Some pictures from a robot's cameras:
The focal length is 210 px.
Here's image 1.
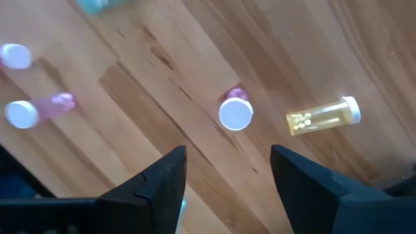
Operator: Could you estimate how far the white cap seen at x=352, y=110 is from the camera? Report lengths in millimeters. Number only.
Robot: 191
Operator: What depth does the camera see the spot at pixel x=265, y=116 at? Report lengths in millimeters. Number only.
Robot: 228
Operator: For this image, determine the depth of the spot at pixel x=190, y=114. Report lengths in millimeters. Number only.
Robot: 241
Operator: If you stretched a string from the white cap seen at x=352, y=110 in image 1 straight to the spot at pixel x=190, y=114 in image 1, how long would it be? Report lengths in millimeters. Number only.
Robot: 161
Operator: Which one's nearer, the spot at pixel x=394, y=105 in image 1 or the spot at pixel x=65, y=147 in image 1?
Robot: spot at pixel x=394, y=105 in image 1
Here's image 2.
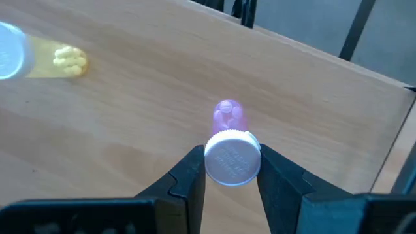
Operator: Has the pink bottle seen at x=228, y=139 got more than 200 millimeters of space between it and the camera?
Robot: No.
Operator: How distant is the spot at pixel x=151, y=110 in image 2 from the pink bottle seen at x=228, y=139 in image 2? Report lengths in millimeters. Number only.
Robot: 98
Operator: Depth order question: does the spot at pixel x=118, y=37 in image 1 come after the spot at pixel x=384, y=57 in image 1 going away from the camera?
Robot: Yes.
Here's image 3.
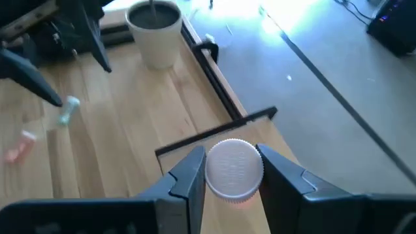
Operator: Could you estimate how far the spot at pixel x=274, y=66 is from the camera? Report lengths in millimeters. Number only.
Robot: 1877
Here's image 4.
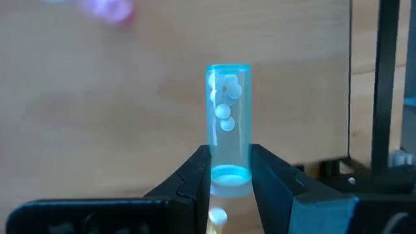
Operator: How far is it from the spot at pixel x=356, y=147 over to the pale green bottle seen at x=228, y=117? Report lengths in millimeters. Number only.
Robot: 329
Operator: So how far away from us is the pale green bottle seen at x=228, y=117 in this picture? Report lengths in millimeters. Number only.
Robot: 96
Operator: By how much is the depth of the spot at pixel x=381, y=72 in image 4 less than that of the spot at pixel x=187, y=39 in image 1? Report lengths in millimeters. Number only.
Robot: 96
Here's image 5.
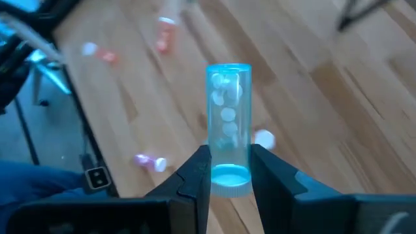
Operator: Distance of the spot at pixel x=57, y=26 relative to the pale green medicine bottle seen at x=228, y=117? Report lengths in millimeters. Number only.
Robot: 685
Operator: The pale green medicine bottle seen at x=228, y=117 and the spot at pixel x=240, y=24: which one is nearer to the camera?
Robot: pale green medicine bottle seen at x=228, y=117
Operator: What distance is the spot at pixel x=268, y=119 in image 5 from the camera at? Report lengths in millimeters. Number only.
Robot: 360
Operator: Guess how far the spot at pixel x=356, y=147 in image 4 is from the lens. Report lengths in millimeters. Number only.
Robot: 329
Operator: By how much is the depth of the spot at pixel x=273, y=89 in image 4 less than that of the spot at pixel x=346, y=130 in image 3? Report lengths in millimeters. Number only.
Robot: 1423
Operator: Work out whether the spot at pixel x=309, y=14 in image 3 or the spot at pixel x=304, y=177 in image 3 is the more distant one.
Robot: spot at pixel x=309, y=14 in image 3
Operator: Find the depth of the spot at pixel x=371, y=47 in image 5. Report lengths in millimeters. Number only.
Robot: 312
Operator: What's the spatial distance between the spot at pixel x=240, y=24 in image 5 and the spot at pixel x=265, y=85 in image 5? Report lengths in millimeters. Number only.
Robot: 126
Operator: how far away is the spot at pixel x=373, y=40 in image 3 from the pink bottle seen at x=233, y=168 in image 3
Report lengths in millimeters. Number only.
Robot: 2885
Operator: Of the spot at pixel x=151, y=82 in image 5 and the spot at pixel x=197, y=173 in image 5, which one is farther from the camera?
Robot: spot at pixel x=151, y=82 in image 5
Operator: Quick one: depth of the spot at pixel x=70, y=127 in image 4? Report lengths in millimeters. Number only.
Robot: 154
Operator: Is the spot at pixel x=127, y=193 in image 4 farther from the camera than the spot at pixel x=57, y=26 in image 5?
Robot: No.
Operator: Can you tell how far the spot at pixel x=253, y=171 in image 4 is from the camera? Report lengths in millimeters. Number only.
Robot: 96
